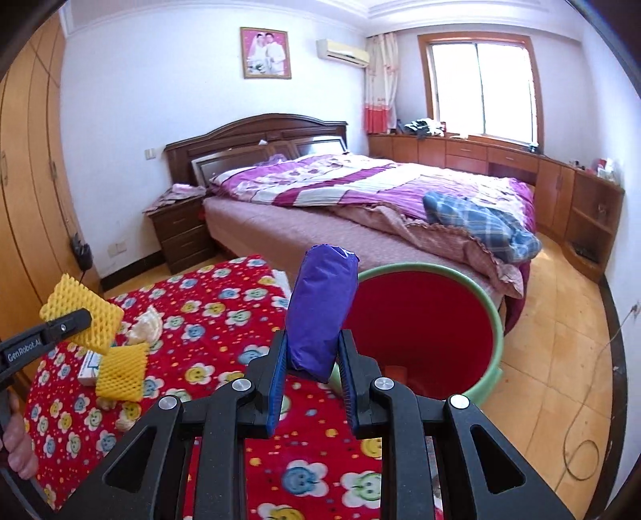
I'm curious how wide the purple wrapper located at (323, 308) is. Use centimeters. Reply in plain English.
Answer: A grasp on the purple wrapper located at (323, 308) requires a jaw opening of about 2.9cm.
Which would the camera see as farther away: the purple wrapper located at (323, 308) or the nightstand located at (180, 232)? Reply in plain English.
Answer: Of the pair the purple wrapper located at (323, 308) and the nightstand located at (180, 232), the one farther out is the nightstand.
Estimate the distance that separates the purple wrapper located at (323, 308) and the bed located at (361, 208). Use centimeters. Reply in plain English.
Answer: Measured point to point, the purple wrapper located at (323, 308) and the bed located at (361, 208) are 81.6cm apart.
